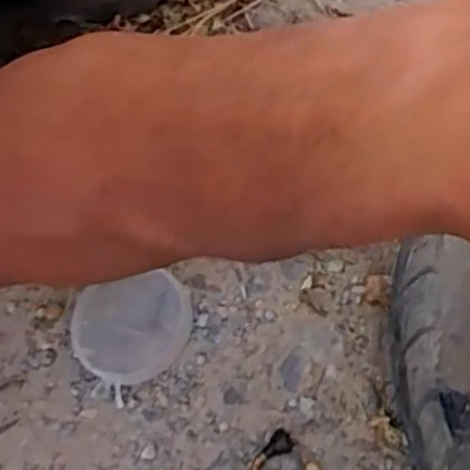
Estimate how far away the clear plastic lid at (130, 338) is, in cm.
52.1
